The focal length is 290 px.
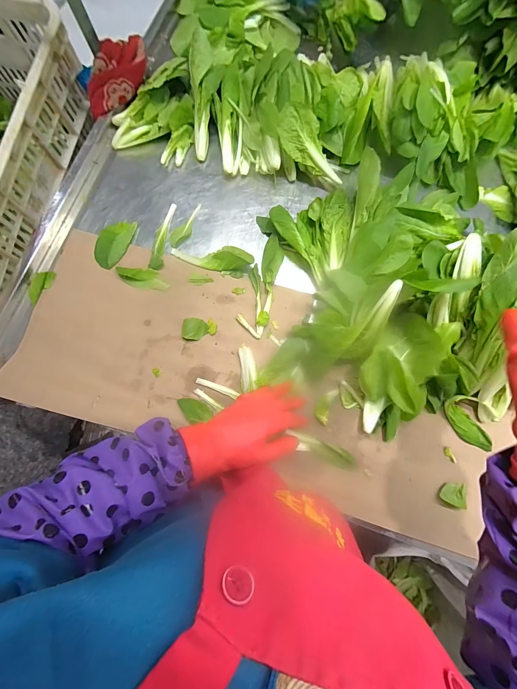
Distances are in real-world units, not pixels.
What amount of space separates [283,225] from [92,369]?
14.58 inches

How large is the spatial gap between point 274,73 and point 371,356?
1.577ft

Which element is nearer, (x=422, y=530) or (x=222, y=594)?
(x=222, y=594)

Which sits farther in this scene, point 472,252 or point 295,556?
point 472,252

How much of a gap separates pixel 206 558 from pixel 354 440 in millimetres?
320

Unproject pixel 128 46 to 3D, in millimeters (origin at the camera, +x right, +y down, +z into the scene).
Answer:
(-228, -521, 512)

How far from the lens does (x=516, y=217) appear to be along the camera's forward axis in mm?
501

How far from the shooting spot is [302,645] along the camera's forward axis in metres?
0.158

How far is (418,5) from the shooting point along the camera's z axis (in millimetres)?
486

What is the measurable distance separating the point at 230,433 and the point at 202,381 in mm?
140

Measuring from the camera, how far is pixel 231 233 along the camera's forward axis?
0.505m

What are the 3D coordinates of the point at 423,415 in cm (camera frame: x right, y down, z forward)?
(25.3, 10.9, 45.0)

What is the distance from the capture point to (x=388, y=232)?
0.427 metres

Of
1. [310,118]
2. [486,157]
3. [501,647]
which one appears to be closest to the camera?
[501,647]

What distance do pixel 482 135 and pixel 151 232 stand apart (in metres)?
0.574

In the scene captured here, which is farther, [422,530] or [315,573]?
[422,530]

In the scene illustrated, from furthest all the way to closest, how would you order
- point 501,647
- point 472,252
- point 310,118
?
point 310,118 > point 472,252 > point 501,647

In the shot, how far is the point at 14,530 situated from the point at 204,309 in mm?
334

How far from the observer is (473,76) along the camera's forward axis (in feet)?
1.645

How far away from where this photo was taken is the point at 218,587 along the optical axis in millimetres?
163

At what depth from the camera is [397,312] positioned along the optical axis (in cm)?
43.9

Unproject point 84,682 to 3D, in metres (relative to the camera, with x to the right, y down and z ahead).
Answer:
(-0.075, 0.146, 0.127)

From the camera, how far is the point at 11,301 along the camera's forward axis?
0.458 m
